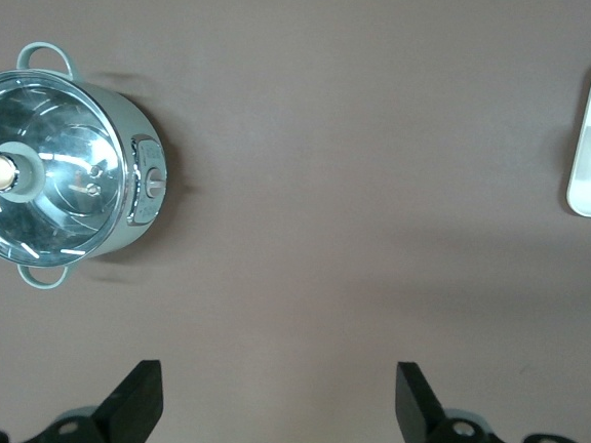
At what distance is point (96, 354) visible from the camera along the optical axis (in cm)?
66.9

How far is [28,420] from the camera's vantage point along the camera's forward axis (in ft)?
2.288

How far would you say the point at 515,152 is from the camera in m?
0.567

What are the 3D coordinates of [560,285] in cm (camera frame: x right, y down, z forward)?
(40.0, 9.7, 58.4)

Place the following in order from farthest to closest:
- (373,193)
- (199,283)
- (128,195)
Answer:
1. (199,283)
2. (373,193)
3. (128,195)

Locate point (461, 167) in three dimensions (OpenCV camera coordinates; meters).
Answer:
(0.242, -0.079, 0.577)

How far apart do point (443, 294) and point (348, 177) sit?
232mm

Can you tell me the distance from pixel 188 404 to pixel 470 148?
0.610 m

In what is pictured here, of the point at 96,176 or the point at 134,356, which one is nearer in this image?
the point at 96,176

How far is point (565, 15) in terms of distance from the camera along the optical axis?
53.9 cm

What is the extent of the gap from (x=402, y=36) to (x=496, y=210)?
285 millimetres

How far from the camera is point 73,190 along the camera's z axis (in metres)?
0.574

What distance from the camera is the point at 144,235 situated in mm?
634

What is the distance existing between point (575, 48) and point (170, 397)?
812 millimetres

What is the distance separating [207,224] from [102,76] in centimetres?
27.2

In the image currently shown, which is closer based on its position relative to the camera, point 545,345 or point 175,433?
point 545,345

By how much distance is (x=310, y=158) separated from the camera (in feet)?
1.953

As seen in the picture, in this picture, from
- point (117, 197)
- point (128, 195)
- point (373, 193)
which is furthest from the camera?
point (373, 193)

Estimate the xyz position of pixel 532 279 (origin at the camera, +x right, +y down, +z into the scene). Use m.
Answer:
(0.358, 0.088, 0.587)

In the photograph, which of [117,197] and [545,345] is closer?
[117,197]

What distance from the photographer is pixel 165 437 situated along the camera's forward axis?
0.677 m

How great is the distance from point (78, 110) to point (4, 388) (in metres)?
0.516

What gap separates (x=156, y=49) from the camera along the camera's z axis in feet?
1.954
